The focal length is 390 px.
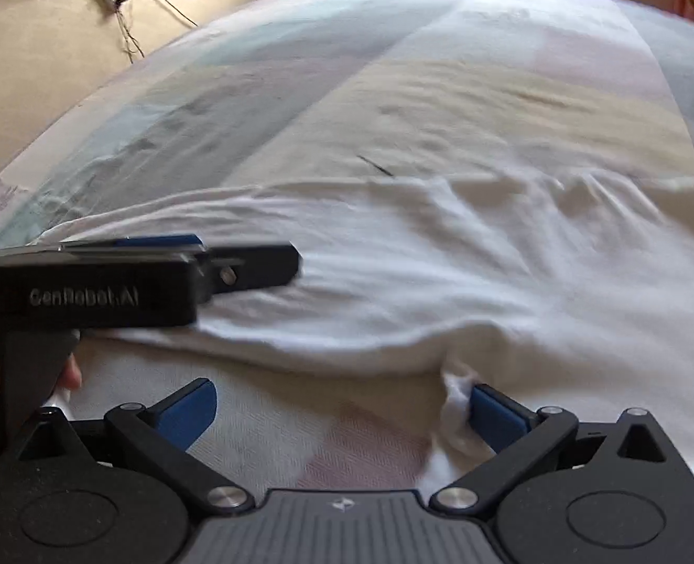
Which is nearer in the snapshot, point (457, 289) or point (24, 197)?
point (457, 289)

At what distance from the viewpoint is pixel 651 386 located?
130mm

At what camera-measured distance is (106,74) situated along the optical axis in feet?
4.103

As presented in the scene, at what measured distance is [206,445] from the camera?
6.37 inches

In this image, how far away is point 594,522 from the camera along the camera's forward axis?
0.043 meters

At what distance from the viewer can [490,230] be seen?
0.685 feet

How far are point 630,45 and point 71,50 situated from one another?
176.8cm

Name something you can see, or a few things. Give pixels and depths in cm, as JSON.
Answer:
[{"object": "shirt", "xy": [461, 269], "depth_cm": 19.5}]

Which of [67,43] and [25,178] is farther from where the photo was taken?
[67,43]

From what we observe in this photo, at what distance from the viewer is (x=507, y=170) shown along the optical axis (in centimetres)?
24.1

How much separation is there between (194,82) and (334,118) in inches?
13.21

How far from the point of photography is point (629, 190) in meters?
0.203

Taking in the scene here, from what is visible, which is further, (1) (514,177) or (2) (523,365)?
(1) (514,177)

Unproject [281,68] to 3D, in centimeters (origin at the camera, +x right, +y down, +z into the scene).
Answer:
(-8.4, -27.7, 45.0)

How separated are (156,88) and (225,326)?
57.1 cm

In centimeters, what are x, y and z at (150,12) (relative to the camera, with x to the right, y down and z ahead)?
(-88.4, -123.4, 129.8)

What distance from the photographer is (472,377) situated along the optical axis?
0.477 feet

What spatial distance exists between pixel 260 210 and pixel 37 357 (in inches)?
6.68
